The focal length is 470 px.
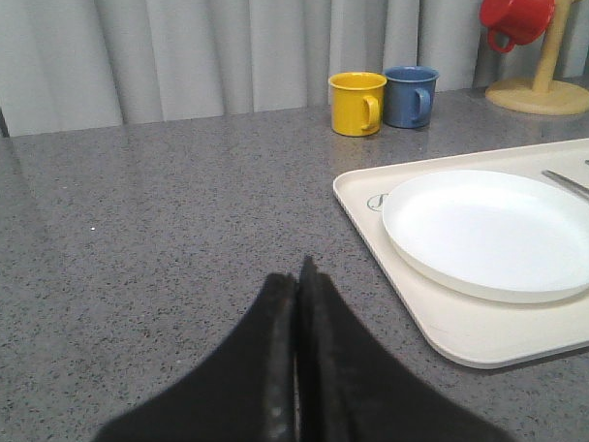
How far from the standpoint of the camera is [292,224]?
17.83 inches

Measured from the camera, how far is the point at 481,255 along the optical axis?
397 mm

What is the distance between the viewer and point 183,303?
36.4cm

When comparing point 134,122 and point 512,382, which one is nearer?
point 512,382

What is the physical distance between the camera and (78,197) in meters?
0.515

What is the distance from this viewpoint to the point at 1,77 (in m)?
0.632

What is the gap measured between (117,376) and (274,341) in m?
0.263

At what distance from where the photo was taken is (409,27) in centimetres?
71.8

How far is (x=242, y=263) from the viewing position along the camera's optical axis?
404 millimetres

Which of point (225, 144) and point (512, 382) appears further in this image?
point (225, 144)

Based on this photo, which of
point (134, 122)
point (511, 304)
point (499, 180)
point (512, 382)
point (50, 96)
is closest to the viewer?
point (512, 382)

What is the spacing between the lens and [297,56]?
2.311 ft

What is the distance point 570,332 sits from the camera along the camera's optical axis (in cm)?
32.4

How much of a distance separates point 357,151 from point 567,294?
31.0 cm

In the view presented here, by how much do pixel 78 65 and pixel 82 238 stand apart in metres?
0.317

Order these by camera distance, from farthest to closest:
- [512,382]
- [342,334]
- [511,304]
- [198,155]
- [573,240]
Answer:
[198,155] > [573,240] > [511,304] > [512,382] > [342,334]

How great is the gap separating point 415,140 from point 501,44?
232 millimetres

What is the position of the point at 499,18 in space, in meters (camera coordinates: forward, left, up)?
(0.636, -0.278, 0.274)

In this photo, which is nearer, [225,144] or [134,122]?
[225,144]

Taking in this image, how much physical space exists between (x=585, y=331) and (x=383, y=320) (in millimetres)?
134

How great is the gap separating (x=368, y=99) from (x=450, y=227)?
232 millimetres

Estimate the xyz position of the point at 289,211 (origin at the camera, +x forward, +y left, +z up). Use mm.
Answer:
(472, 5, 9)

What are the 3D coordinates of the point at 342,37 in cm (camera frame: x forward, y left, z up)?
(69.6, -7.1, 27.3)
